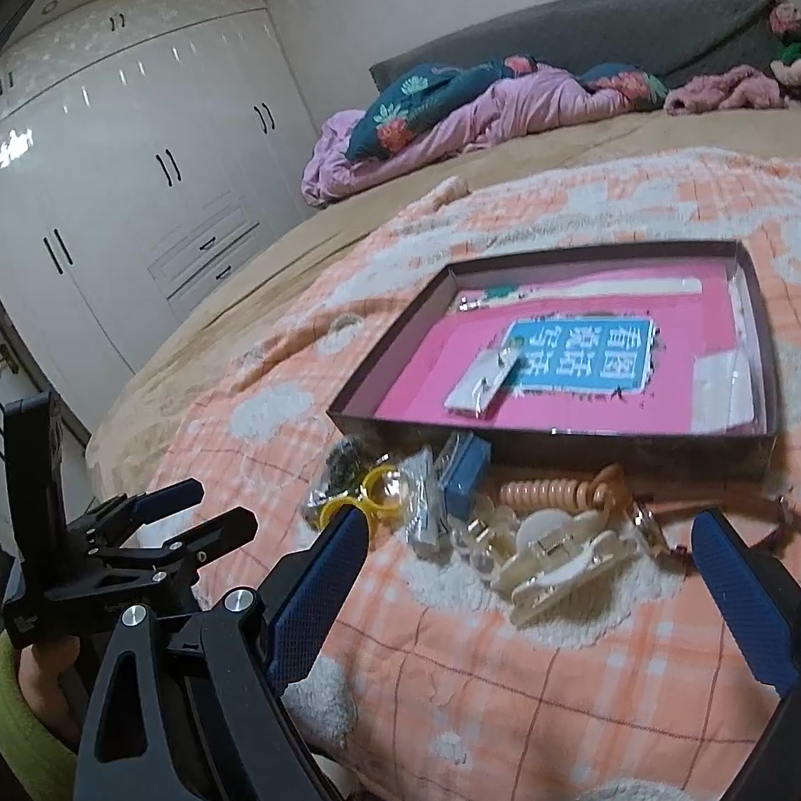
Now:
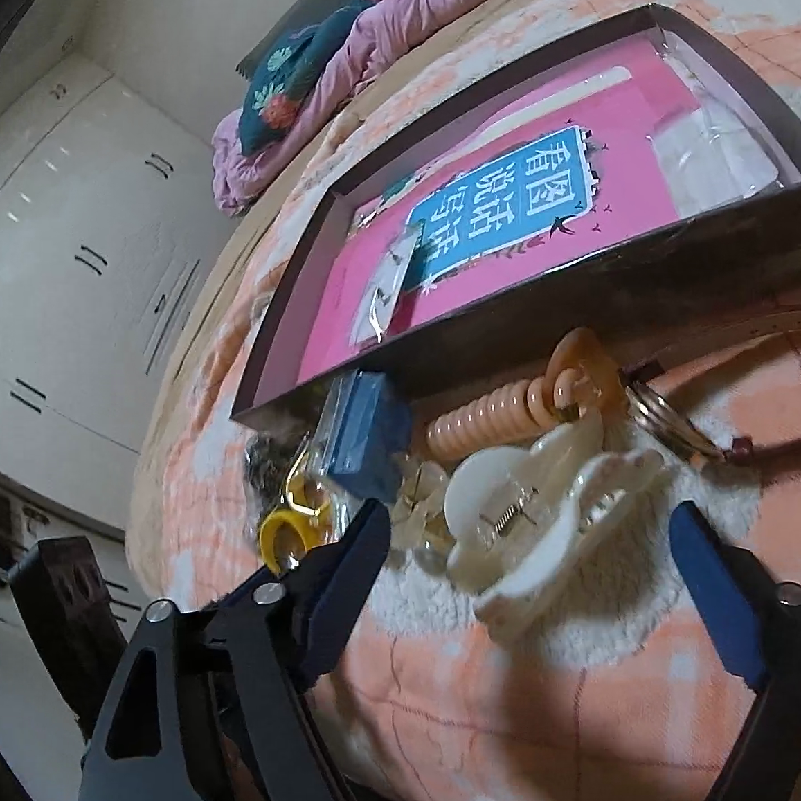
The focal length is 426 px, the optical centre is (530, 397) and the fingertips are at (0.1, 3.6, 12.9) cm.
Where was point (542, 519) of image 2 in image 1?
[572, 552]
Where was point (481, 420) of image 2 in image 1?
[547, 493]
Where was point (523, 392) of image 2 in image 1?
[575, 486]
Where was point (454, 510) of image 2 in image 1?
[522, 535]
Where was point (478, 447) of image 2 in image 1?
[543, 507]
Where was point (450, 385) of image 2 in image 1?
[517, 464]
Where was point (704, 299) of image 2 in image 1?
[688, 471]
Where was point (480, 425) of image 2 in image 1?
[547, 496]
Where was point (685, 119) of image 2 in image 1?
[720, 356]
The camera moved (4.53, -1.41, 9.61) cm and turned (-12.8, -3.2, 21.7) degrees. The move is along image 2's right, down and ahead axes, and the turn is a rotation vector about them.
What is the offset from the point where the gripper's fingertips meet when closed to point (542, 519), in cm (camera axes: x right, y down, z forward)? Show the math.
Same point in image 1: (572, 552)
Lens distortion: too large to triangulate
Estimated depth ~ 10.0 cm
Right of the camera = (x - centre x) * depth / focal length = (542 - 530) * 10.0 / 426 = 0.3 cm
Down from the camera = (y - centre y) * depth / focal length = (519 - 397) * 10.0 / 426 = 2.9 cm
Offset = (right, down, depth) - fingertips = (0.3, 2.9, 10.0) - (0.1, 3.6, 12.9) = (0.2, -0.7, -2.9) cm
Between the fingers? maybe
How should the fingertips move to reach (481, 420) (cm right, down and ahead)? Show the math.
Same point in image 1: (547, 493)
Lens distortion: small
Corrected for the turn = (547, 493) rotated by (12.8, 3.2, -21.7) degrees = (586, 381)
Disparity in x = 586 - 481 = 105 px
Pixels from centre = 586 - 530 = 56 px
Depth = (focal length * move right - pixels from centre * move ahead) / disparity = (426 * 4.53 - 56 * 9.61) / 105 = (1929.78 - 538.16) / 105 = 1391.62 / 105 = 13.3 cm
Right of the camera = (x - centre x) * depth / focal length = (481 - 530) * 13.3 / 426 = -1.5 cm
Down from the camera = (y - centre y) * depth / focal length = (420 - 397) * 13.3 / 426 = 0.7 cm
Offset = (right, down, depth) - fingertips = (-1.5, 0.7, 13.3) - (0.1, 3.6, 12.9) = (-1.6, -2.9, 0.4) cm
Between the fingers? no
